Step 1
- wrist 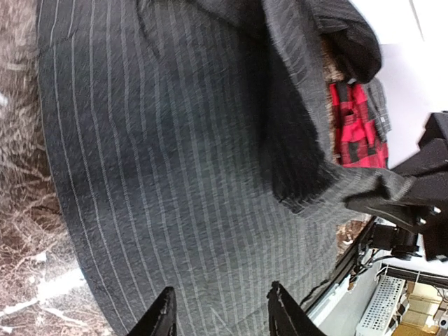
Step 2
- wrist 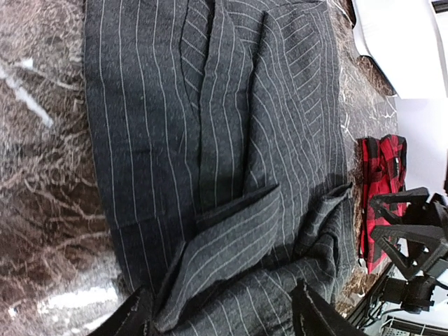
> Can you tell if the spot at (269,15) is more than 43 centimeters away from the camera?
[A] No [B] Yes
A
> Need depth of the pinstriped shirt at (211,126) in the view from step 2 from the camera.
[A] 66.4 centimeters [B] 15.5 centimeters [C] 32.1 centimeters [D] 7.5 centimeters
B
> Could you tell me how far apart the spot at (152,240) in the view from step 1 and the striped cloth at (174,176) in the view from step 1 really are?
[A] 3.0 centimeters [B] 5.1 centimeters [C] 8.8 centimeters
B
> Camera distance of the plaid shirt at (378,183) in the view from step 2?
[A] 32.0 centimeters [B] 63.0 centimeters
A
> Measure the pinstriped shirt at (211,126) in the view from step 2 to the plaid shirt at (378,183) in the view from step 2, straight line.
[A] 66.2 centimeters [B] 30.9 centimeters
B
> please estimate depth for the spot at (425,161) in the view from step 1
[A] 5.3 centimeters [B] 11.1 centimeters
B
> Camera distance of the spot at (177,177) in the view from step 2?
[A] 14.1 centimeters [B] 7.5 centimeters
A
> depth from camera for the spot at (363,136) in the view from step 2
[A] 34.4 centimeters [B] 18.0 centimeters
A
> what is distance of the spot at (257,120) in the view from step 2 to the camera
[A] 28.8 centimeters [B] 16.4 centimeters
B
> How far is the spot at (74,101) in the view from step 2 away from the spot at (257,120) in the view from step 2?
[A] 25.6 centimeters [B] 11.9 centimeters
B
